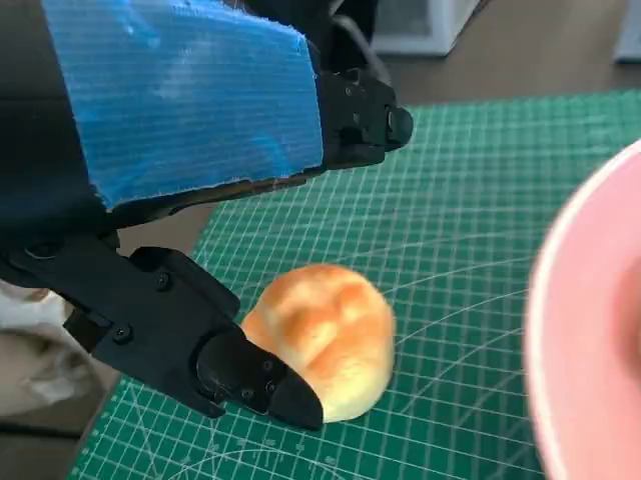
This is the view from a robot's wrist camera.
Along the camera's viewing axis, the bun near (327, 337) is 16.9 cm out.
The distance between the lens and pixel (585, 120) is 26.4 cm.
From pixel (603, 182) to the bun near (327, 337) it is 11.3 cm.
The camera sees pixel (603, 182) at a depth of 10.8 cm.
The distance between the lens and pixel (251, 465) is 19.1 cm.
